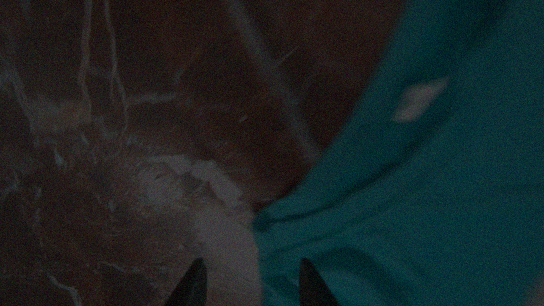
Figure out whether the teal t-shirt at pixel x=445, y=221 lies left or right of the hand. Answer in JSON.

{"value": "right"}

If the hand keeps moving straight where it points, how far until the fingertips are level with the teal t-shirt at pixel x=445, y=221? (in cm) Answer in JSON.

{"value_cm": 3.9}

